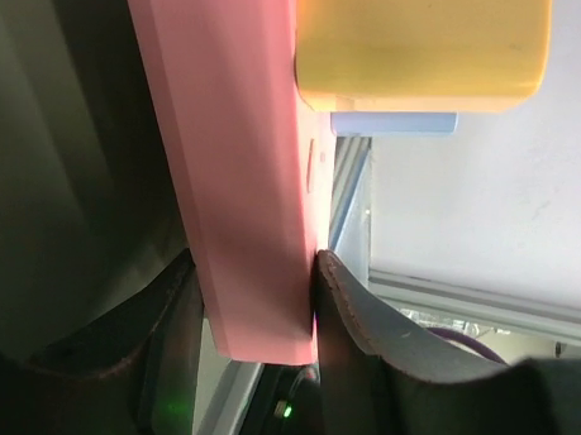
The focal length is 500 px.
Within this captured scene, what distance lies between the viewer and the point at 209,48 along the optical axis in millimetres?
92

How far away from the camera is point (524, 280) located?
59.0 centimetres

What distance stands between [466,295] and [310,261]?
543 millimetres

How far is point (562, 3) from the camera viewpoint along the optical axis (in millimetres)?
373

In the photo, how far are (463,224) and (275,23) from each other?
0.512 metres

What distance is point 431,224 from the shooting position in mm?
576

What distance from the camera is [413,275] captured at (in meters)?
0.646

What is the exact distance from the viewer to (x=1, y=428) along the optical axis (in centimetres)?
3.9

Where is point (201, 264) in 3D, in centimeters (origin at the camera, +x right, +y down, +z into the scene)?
(-2.3, 1.2, 12.7)

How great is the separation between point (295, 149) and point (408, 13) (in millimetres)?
35

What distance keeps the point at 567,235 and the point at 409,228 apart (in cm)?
16.0

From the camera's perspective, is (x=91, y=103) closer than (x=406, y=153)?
Yes

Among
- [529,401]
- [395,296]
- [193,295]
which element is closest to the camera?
[529,401]

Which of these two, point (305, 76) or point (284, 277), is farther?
point (284, 277)

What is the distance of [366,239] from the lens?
1.914ft

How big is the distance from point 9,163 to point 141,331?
4.4 cm

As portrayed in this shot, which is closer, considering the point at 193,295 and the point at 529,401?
the point at 529,401

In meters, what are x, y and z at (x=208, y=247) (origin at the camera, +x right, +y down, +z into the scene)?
(-0.021, 0.007, 0.123)

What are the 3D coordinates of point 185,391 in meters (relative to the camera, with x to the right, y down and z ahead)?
(-0.023, 0.038, 0.108)

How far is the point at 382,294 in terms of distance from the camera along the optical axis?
0.654 m

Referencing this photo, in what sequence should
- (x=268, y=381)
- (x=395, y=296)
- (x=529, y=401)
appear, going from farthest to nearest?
(x=395, y=296) > (x=268, y=381) > (x=529, y=401)

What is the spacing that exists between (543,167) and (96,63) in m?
0.466

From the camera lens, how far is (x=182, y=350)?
0.104 metres
